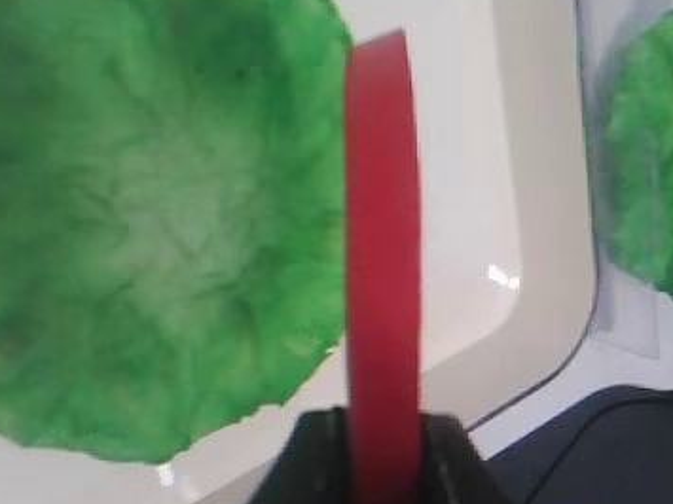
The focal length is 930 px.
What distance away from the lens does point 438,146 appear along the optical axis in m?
0.281

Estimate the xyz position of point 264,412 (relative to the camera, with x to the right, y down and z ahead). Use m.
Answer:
(-0.020, 0.045, 0.264)

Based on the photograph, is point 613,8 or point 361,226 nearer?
point 361,226

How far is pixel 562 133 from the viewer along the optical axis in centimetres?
28.3

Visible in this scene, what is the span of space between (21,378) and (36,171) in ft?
0.143

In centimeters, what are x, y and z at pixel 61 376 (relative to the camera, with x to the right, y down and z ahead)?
(-5.9, 2.7, 20.4)

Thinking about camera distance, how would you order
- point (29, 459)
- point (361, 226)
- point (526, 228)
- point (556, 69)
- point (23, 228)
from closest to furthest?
point (361, 226) → point (23, 228) → point (29, 459) → point (556, 69) → point (526, 228)

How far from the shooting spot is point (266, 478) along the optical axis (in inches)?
3.90

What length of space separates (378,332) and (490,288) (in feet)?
0.712

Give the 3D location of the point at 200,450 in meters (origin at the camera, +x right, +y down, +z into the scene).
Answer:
(-0.037, 0.054, 0.254)

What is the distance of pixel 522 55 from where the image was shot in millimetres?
280

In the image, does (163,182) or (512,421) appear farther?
(512,421)

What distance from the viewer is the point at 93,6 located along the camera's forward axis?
191mm

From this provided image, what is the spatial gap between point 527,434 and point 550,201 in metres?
0.095

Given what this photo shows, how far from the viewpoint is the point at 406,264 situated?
96mm

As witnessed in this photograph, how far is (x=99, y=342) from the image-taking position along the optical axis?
0.682ft

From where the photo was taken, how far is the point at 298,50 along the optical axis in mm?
219

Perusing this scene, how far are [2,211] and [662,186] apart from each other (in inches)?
8.81

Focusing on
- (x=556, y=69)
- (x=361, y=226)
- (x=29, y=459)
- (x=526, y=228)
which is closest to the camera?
(x=361, y=226)

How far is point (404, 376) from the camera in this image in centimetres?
9.8

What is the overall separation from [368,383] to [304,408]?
0.583 feet

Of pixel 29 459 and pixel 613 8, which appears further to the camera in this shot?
pixel 613 8
